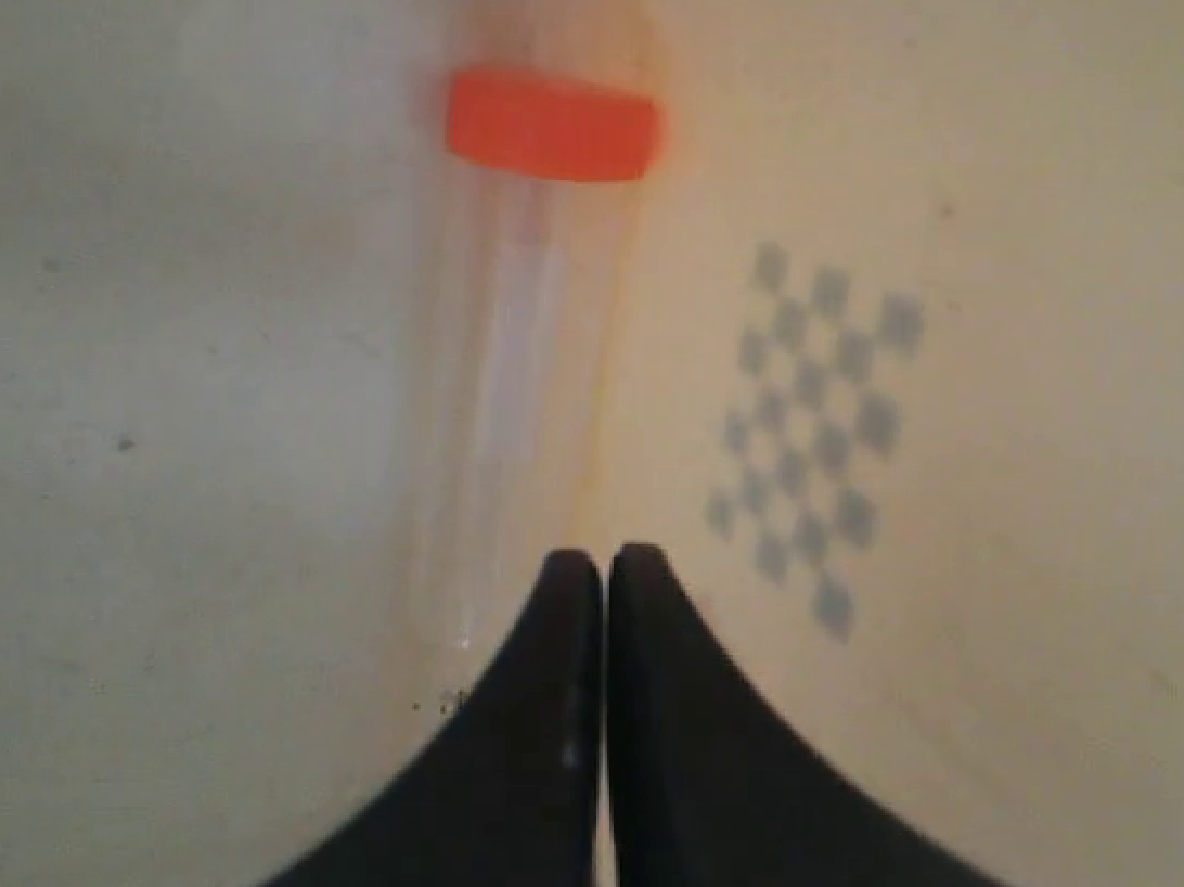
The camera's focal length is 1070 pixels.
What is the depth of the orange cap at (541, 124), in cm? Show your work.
True span ≈ 3.6 cm
Edge pixels: (448, 102), (657, 152)
Span in pixels = √((657 − 448)² + (152 − 102)²) = 215 px
Distance from the camera = focal length × true span ÷ span in pixels = 1070 × 3.6 ÷ 215 = 17.9 cm
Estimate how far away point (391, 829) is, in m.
0.067
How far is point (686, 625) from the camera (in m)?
0.097
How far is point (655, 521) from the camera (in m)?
0.184
